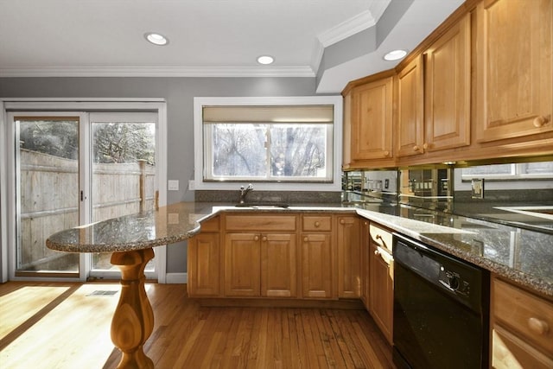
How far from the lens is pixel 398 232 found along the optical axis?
1.49 meters

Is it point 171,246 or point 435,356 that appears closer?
point 435,356

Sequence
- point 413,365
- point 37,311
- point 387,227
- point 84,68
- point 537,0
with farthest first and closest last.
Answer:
point 84,68 → point 37,311 → point 387,227 → point 413,365 → point 537,0

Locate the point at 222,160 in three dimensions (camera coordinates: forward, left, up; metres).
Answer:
(2.88, 0.61, 0.27)

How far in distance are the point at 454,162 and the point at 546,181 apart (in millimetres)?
408

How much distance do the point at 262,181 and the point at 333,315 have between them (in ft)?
4.81

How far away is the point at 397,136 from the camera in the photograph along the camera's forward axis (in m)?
2.18

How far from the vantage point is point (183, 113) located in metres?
2.80

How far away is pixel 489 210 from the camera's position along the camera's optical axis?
5.22 feet

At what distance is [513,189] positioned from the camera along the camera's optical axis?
5.05 feet

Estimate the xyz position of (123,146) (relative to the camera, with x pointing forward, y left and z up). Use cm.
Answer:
(291, 174, 43)

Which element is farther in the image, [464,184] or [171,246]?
[171,246]

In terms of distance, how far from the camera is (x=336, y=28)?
1.99 m

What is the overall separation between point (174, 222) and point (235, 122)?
5.49 ft

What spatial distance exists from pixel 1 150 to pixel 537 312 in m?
4.34

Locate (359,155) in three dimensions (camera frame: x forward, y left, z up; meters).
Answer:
(2.44, -0.79, 0.28)

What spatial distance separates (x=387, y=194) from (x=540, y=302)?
1888 mm

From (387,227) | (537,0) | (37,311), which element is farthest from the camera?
(37,311)

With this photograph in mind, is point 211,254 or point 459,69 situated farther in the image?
point 211,254

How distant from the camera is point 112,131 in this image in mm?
2906

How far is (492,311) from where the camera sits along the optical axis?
851 millimetres

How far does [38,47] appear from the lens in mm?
2383

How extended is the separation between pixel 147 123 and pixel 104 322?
6.50 feet
